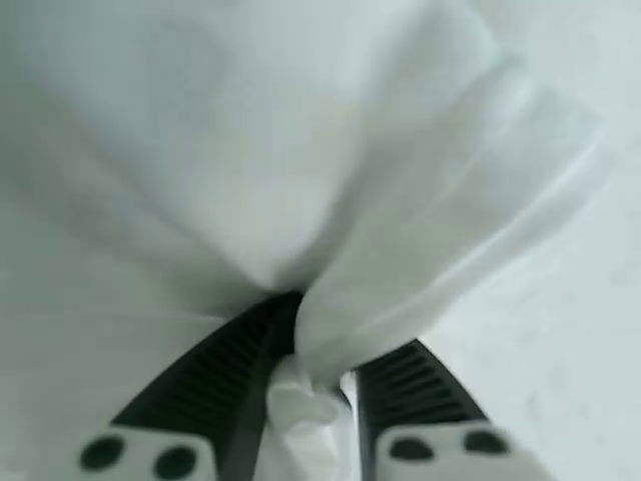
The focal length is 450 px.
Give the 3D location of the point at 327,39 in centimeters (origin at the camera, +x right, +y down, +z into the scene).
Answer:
(-0.1, -4.0, 9.0)

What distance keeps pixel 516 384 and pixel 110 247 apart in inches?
4.78

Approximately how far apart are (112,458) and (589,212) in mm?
107

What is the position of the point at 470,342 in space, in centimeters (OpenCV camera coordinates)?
(3.9, 2.9, 12.8)

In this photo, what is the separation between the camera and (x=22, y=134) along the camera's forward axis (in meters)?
0.10

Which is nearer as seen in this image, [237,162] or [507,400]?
[237,162]

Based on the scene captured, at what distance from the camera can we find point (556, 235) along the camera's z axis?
10.6 centimetres

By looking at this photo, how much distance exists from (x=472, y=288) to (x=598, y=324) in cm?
3.8

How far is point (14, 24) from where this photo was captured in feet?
0.29

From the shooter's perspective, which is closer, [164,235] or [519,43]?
[519,43]

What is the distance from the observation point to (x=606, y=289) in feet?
0.38

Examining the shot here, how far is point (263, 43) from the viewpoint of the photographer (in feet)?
0.29

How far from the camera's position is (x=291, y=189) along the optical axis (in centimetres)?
10.9

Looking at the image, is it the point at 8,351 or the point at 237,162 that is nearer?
the point at 237,162

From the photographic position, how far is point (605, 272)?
0.11m

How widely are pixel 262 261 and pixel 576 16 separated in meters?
0.09

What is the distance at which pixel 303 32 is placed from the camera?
0.09m

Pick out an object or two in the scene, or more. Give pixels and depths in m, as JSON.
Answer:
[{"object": "white shirt", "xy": [300, 150], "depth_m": 0.104}]
